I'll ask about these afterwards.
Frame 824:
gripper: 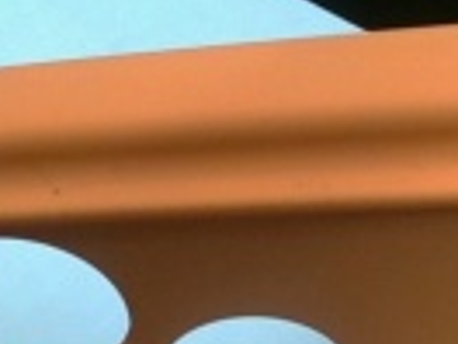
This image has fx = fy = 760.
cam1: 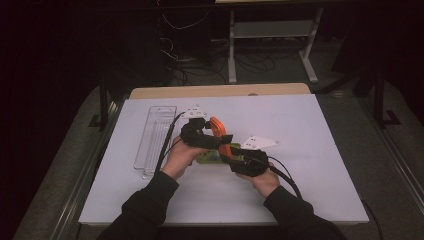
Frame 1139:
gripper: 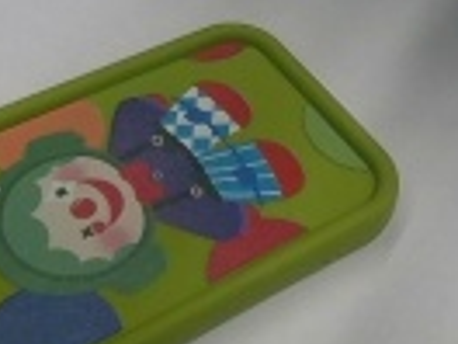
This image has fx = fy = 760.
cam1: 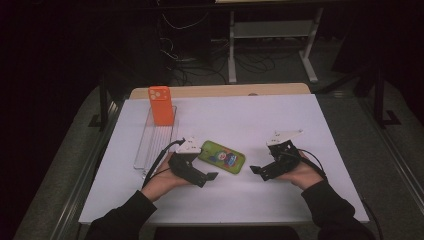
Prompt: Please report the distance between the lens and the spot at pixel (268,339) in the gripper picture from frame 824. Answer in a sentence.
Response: The camera sees the spot at pixel (268,339) in the gripper picture from frame 824 at a depth of 26.8 cm.

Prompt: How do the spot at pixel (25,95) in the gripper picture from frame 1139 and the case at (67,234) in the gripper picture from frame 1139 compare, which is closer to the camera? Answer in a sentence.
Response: Between the spot at pixel (25,95) in the gripper picture from frame 1139 and the case at (67,234) in the gripper picture from frame 1139, the one more in the foreground is the case at (67,234) in the gripper picture from frame 1139.

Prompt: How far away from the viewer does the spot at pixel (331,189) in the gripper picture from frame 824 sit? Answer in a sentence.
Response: The depth at the spot at pixel (331,189) in the gripper picture from frame 824 is 5.3 cm.

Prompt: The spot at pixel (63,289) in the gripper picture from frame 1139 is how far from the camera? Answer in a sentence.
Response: The distance between the lens and the spot at pixel (63,289) in the gripper picture from frame 1139 is 16.1 cm.

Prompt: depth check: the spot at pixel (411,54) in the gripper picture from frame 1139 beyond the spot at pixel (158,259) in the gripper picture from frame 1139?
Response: yes

